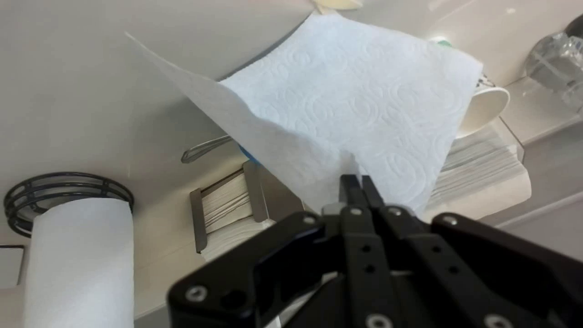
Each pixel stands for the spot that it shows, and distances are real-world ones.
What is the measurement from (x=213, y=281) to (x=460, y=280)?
0.209ft

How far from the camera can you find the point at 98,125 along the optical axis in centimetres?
40.7

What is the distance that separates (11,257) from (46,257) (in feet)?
0.833

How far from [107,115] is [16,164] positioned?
14.4 cm

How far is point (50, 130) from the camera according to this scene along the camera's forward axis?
393 mm

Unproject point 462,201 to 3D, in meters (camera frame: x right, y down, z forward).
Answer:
(0.229, 0.049, 0.453)

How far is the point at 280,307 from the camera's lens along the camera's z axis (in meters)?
0.110

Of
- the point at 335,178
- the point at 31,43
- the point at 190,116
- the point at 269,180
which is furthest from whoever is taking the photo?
the point at 269,180

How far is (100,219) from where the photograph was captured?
0.462 meters

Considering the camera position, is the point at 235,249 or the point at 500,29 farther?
the point at 500,29

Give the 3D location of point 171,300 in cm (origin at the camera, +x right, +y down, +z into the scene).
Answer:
(-3.0, 3.4, 8.3)

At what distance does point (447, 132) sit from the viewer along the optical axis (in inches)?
8.23

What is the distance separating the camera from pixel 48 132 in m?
0.395

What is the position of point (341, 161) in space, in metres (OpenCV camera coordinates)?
(0.025, -0.002, 0.175)

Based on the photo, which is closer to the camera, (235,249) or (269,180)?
(235,249)

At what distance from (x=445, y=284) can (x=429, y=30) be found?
403 millimetres

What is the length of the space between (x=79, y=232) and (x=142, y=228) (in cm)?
21.9

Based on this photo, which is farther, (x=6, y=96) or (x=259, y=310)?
(x=6, y=96)

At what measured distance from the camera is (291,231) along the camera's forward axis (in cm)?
11.4

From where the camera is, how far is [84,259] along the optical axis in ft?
1.394

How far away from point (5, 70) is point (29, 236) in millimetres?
303

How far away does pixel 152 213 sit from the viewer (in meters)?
0.620

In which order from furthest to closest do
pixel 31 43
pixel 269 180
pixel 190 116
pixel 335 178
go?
pixel 269 180 → pixel 190 116 → pixel 31 43 → pixel 335 178
